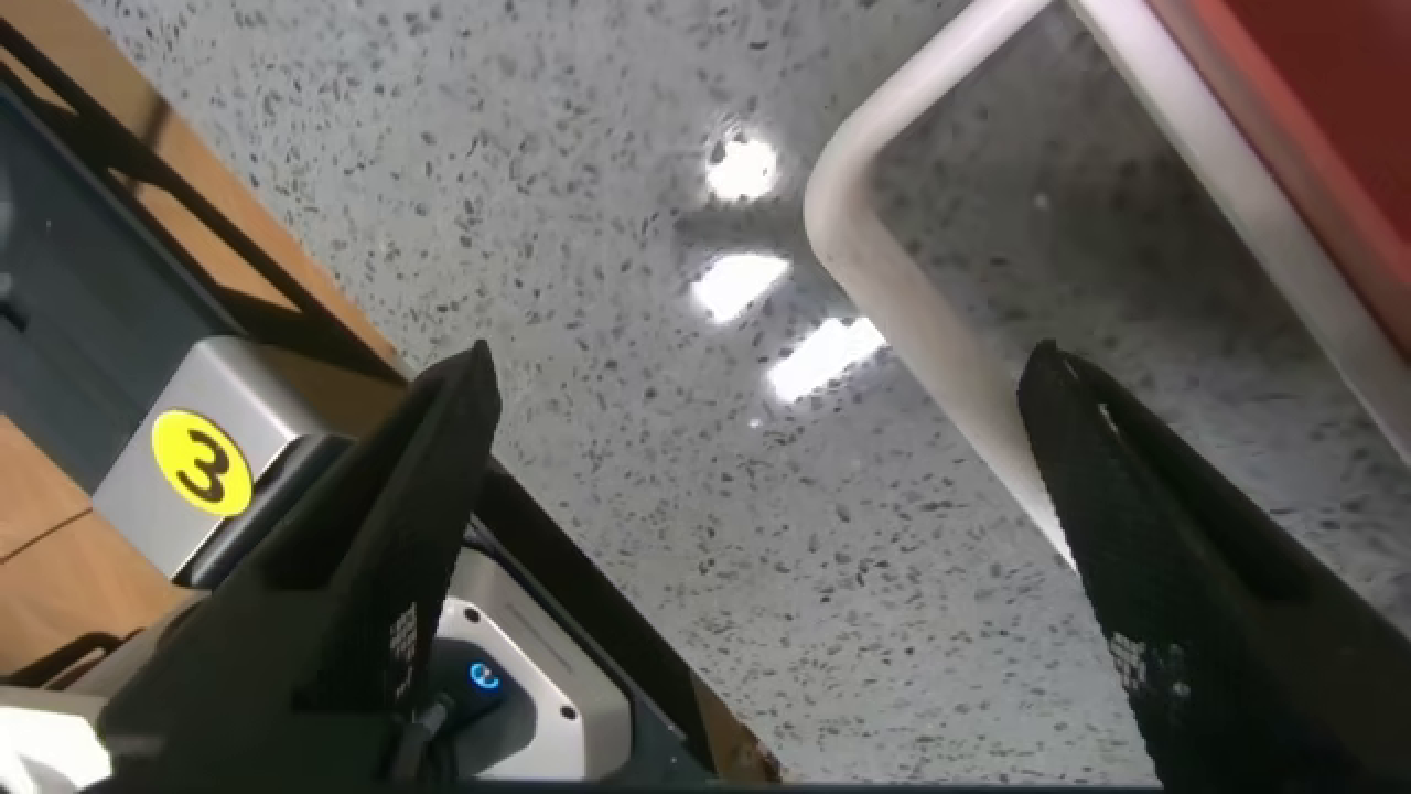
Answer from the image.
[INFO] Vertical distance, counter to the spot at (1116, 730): 0.0cm
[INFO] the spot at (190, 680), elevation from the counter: 12.3cm
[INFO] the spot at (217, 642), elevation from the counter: 11.9cm
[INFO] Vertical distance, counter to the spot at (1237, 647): 8.1cm
